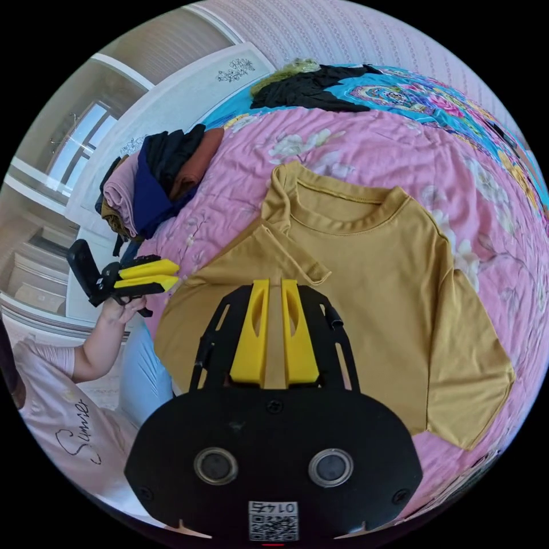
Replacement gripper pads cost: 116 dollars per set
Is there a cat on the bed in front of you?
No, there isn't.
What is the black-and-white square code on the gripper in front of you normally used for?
Being scanned for information
What's the z-distance of the yellow short-sleeve T-shirt at pixel 365,274 from the camera? Use a full sentence.
The yellow short-sleeve T-shirt at pixel 365,274 has a depth from the camera of 17.9 cm.
Of the point at 376,293 and the point at 142,249, is the latter farther from the camera?
yep
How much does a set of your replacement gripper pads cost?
116 dollars
How do the point at 378,397 and the point at 175,313 compare, which is closer to the camera? Use a full sentence.
Of the point at 175,313 and the point at 378,397, the one nearer the lens is the point at 378,397.
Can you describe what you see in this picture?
A black and yellow gripper is held over a mustard-yellow top spread on a pink floral bed cover, with a pile of folded clothes nearby and a person holding a second gripper on the left.
